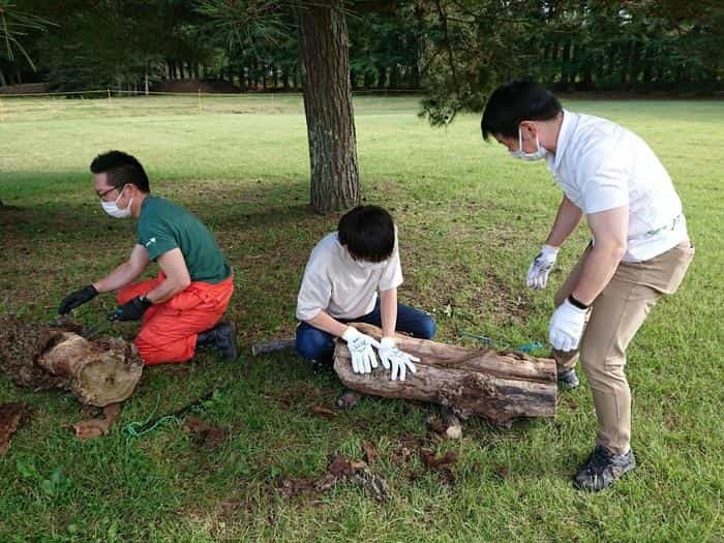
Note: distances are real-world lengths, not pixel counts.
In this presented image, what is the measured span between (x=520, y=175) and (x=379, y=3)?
425 cm

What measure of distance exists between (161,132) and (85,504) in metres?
15.8

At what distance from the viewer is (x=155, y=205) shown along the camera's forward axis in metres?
2.78

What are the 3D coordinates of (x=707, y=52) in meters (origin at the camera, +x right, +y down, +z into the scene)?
(2.12, -1.35, 3.43)

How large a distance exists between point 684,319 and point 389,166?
21.6 feet

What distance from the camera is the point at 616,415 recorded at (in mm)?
2141

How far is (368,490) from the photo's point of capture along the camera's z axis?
2.14m

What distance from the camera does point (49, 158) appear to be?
11336 mm

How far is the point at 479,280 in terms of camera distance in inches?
164

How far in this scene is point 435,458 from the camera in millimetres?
2283

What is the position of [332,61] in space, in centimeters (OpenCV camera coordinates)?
(-28, -197, 525)

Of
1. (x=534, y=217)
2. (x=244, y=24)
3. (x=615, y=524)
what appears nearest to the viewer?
(x=615, y=524)

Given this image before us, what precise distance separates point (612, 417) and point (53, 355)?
96.7 inches

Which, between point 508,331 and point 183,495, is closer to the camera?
point 183,495

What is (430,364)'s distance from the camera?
2533 millimetres

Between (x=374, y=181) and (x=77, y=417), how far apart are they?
19.6 feet

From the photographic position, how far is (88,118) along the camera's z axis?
2191 cm

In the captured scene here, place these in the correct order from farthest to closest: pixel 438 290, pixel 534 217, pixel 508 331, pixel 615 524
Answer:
1. pixel 534 217
2. pixel 438 290
3. pixel 508 331
4. pixel 615 524

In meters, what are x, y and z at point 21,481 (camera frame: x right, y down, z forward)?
(-1.33, 0.82, 2.18)

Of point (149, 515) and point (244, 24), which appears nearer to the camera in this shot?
point (149, 515)

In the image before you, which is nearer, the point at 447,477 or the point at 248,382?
the point at 447,477

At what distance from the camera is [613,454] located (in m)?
2.19

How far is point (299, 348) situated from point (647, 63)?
3881cm
